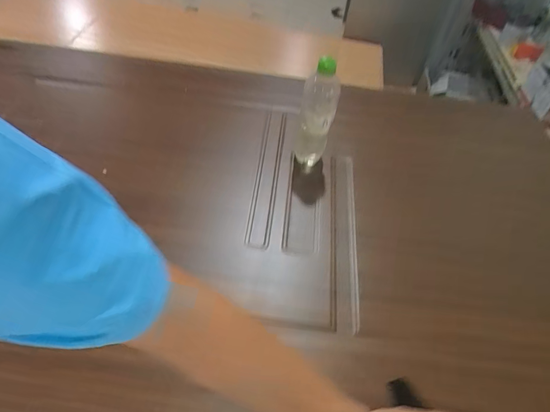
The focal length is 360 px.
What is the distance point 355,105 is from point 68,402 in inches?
29.53

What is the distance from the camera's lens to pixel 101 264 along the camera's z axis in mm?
228

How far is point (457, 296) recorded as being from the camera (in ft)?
1.868

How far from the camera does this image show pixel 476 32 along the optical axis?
174.4 centimetres

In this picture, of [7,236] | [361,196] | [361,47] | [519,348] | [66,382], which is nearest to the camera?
[7,236]

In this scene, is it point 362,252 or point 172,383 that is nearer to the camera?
point 172,383

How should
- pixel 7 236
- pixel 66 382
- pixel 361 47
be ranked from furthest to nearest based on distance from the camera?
pixel 361 47 → pixel 66 382 → pixel 7 236

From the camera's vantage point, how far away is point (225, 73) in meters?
0.876

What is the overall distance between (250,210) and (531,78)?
4.145 feet

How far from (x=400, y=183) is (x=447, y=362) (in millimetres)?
352

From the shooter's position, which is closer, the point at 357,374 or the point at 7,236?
the point at 7,236

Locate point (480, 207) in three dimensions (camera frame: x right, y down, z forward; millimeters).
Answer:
(410, 2, 713)

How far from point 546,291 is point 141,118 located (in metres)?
0.855

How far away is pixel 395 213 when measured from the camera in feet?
2.167

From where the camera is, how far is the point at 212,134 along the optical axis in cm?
76.7

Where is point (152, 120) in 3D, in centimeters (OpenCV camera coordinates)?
(-27.6, -19.2, 80.2)

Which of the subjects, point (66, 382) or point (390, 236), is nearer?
point (66, 382)

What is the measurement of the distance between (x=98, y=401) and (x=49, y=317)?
305 millimetres

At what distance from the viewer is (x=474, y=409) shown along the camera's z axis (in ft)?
1.531

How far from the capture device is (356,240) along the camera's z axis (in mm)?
618

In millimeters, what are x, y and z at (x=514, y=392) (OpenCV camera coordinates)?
(323, 253, 483)

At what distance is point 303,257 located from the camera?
1.941 ft

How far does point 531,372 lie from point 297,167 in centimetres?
49.5
